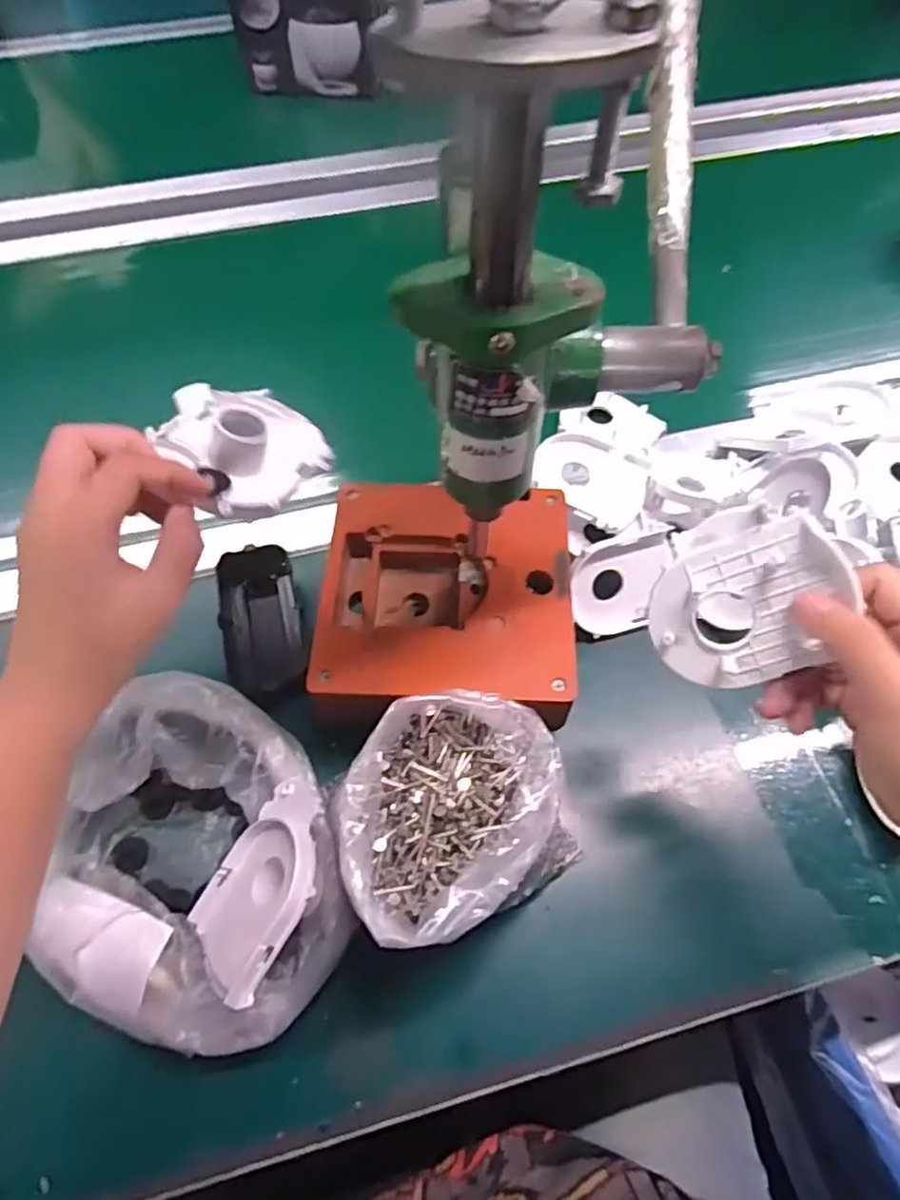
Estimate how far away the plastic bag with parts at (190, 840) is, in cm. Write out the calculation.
Opposite edges: (190, 673), (190, 1056)
Physical size: about 21.1 cm
Size in the image = 1056 - 673 = 383 px
Focal length: about 670 px
Depth = focal length * physical size / size in the image = 670 * 21.1 / 383 = 36.9 cm
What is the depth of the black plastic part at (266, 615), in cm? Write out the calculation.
Opposite edges: (246, 548), (274, 699)
Physical size: about 10.5 cm
Size in the image = sqrt((274 - 246)^2 + (699 - 548)^2) = 154 px
Depth = focal length * physical size / size in the image = 670 * 10.5 / 154 = 45.7 cm
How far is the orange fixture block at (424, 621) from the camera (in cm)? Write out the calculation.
Opposite edges: (313, 631), (576, 631)
Physical size: about 16.7 cm
Size in the image = 576 - 313 = 263 px
Depth = focal length * physical size / size in the image = 670 * 16.7 / 263 = 42.5 cm
